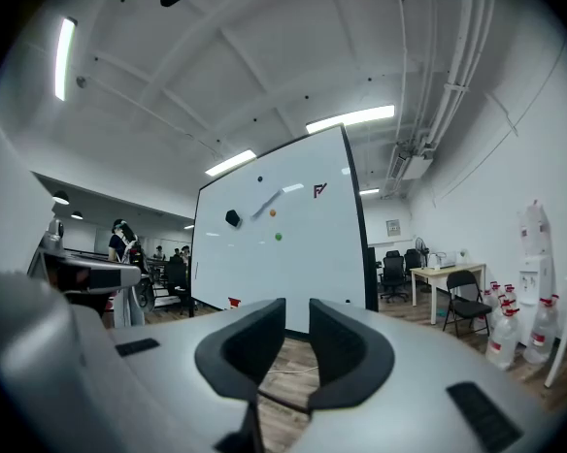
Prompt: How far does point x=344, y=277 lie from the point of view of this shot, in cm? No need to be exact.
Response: 46 centimeters.

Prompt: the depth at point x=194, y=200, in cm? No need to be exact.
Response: 405 centimeters.

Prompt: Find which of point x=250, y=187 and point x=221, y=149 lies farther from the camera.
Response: Point x=221, y=149.

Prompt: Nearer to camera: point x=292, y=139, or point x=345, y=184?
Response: Point x=345, y=184.

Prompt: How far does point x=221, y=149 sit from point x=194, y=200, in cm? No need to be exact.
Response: 170 centimeters.

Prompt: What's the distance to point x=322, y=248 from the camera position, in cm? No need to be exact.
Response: 53 centimeters.

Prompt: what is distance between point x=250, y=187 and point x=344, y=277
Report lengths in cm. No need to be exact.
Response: 67 centimeters.

